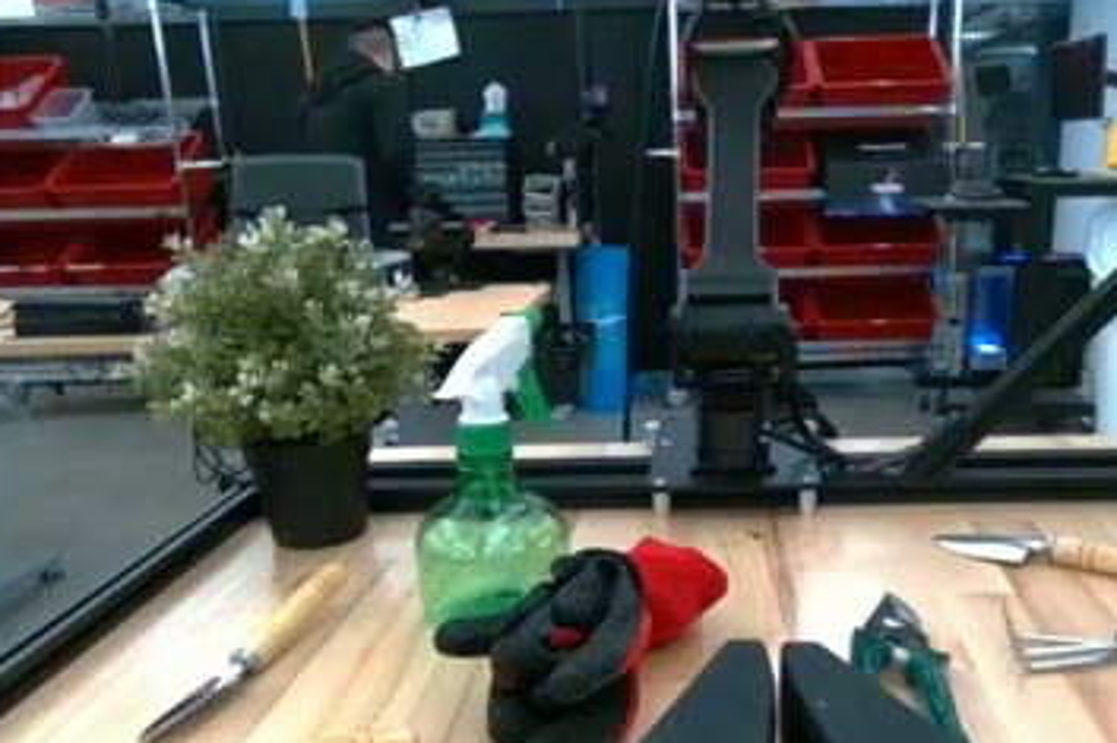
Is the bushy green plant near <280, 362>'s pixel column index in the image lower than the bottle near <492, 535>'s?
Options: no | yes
yes

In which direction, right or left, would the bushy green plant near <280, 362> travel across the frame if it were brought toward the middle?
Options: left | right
right

